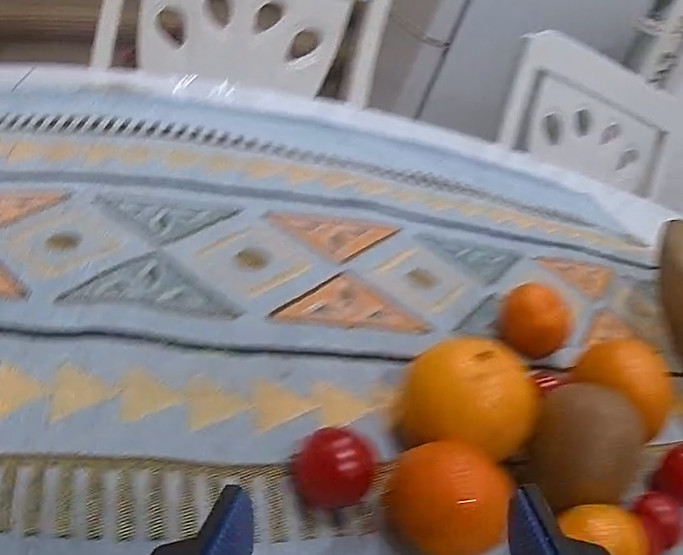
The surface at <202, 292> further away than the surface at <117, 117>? Nope.
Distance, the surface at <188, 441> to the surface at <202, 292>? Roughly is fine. Approx. 9 centimeters.
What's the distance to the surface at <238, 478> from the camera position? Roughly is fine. Approx. 18 centimeters.
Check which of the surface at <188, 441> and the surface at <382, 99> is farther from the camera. The surface at <382, 99>.
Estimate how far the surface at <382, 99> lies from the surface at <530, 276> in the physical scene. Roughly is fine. Approx. 106 centimeters.
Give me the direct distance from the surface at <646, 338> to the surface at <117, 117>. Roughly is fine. Approx. 43 centimeters.
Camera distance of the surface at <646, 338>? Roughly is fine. Approx. 35 centimeters.
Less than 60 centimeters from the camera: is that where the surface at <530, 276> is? Yep.
